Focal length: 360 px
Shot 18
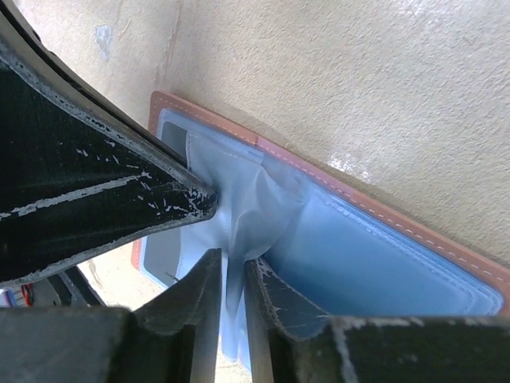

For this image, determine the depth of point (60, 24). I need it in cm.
approx. 20.4cm
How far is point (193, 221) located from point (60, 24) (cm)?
approx. 15.9cm
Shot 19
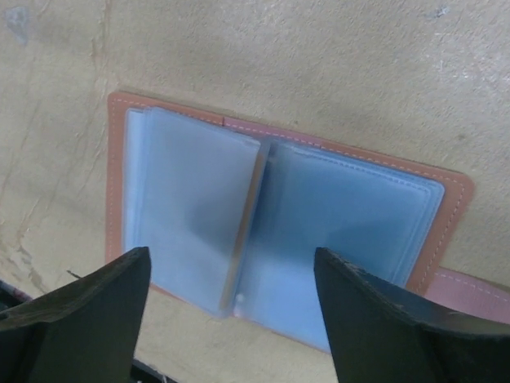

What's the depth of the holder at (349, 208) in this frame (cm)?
approx. 14.8cm
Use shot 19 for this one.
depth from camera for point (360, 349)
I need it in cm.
approx. 9.8cm
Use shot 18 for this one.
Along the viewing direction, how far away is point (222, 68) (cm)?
approx. 14.0cm
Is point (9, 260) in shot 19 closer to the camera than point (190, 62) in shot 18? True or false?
false
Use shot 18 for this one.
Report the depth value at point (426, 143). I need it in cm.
approx. 10.3cm
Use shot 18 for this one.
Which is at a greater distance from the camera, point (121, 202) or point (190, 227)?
point (190, 227)
